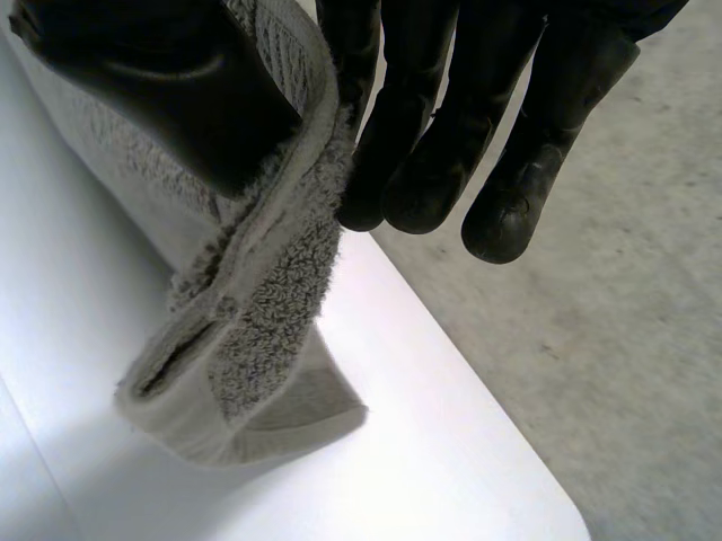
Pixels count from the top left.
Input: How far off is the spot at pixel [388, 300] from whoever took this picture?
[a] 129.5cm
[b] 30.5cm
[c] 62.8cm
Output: [c]
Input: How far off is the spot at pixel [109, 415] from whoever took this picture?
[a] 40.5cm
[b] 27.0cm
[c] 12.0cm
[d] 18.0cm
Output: [b]
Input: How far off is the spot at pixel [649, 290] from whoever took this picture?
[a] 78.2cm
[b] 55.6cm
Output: [b]
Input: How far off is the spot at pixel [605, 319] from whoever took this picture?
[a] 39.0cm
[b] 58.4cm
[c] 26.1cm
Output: [b]
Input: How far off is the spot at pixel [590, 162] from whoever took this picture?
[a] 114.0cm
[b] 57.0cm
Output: [b]
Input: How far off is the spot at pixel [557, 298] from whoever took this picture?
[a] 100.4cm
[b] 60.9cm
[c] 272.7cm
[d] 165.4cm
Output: [b]
